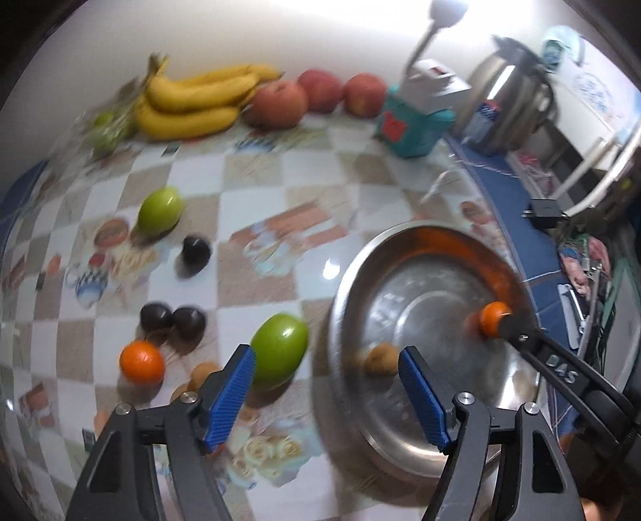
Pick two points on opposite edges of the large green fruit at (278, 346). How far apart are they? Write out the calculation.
True size ≈ 4.9 cm
Edges: (278, 313), (280, 386)
Size in pixels = √((280 − 278)² + (386 − 313)²) = 73 px
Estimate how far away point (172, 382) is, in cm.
15.3
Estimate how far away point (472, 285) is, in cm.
23.2
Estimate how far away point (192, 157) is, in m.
0.238
